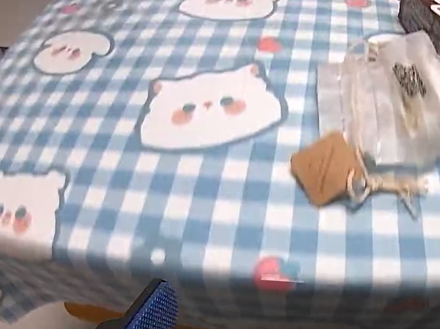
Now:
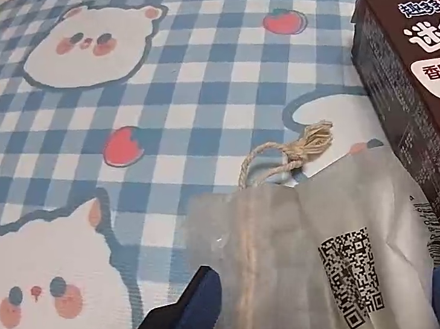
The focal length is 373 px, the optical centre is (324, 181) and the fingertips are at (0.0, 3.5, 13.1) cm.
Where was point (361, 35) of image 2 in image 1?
[404, 1]
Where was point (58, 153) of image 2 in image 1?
[222, 46]
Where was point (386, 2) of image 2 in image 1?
out of view
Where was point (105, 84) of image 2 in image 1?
[250, 19]
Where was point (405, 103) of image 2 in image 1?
[428, 24]
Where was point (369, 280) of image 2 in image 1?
[418, 81]
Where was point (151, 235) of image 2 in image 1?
[292, 79]
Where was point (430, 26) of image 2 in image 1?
out of view
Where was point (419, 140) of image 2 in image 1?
[436, 39]
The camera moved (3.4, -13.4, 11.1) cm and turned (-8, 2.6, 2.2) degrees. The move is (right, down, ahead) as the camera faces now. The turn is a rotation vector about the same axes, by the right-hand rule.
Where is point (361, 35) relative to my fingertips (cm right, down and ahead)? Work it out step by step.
In image 1: (404, 1)
Lens distortion: too large to triangulate
Depth ≈ 17.1 cm
Right of the camera ≈ 1.8 cm
Down from the camera ≈ -7.1 cm
From the fingertips = (right, down, depth) - fingertips = (1.8, -7.1, 17.1) - (0.0, 3.5, 13.1) = (1.8, -10.6, 4.0) cm
If I closed now, would that point be between the fingertips? no
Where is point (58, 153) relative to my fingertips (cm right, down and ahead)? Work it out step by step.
In image 1: (222, 46)
Lens distortion: too large to triangulate
Depth ≈ 15.5 cm
Right of the camera ≈ -13.7 cm
Down from the camera ≈ -1.4 cm
From the fingertips = (right, down, depth) - fingertips = (-13.7, -1.4, 15.5) - (0.0, 3.5, 13.1) = (-13.7, -4.9, 2.4) cm
If I closed now, would that point be between the fingertips? no
